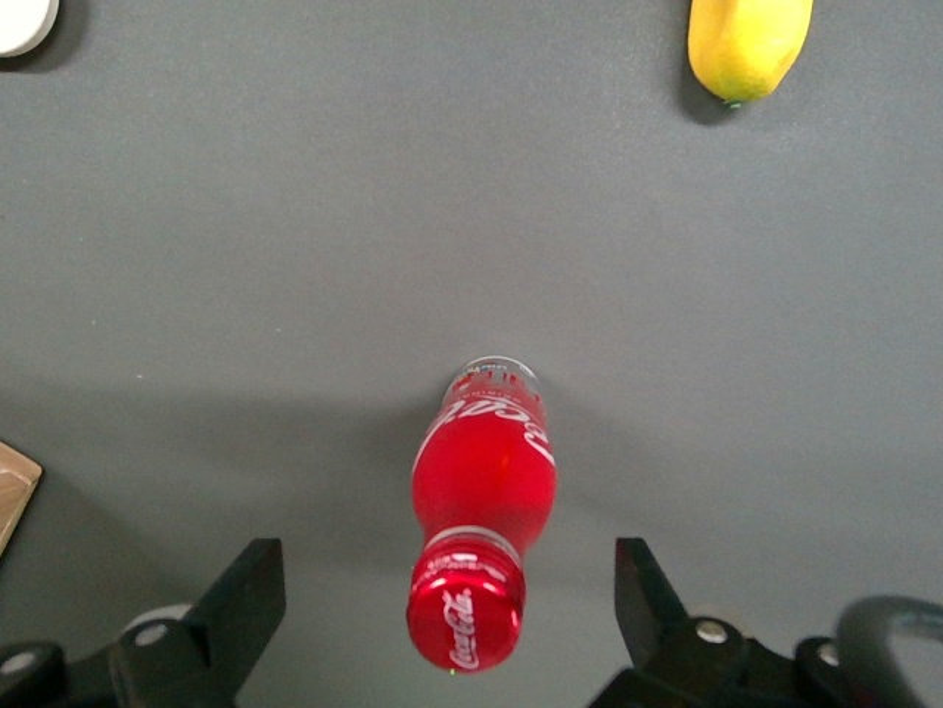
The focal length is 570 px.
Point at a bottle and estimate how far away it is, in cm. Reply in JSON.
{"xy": [482, 471], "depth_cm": 17.3}
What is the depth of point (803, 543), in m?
0.32
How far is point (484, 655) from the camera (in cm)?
12.7
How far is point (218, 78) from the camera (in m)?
0.29
